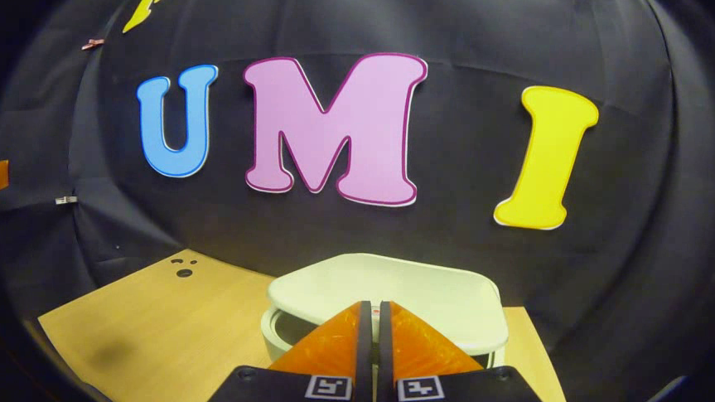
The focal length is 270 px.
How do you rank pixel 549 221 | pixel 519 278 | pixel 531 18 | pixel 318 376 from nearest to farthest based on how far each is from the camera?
pixel 318 376
pixel 531 18
pixel 549 221
pixel 519 278

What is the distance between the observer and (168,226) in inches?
26.79

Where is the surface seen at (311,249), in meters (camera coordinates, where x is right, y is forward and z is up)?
(-0.101, 0.573, -0.120)

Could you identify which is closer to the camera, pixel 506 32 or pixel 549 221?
pixel 506 32

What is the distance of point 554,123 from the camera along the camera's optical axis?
13.22 inches

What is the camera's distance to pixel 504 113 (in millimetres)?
359

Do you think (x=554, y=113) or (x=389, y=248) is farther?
(x=389, y=248)

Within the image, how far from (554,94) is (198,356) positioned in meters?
0.838

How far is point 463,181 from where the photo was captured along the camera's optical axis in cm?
42.3

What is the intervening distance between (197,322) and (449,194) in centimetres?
61.3

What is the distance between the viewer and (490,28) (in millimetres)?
309

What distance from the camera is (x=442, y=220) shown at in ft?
1.518

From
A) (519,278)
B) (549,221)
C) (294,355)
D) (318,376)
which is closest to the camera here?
(318,376)

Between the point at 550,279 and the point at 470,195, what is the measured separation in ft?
1.079

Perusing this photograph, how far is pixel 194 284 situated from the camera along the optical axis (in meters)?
0.597

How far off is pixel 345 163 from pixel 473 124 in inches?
9.09

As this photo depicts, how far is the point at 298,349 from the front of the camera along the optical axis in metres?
0.092

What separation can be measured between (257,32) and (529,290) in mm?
876

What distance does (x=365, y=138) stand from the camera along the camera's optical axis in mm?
438

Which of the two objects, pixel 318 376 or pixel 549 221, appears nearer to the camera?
pixel 318 376

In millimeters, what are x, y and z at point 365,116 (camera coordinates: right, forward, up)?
(12, 423, 159)

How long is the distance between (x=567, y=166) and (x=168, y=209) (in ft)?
3.199

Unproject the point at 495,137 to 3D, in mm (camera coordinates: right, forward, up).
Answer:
(224, 379, 117)
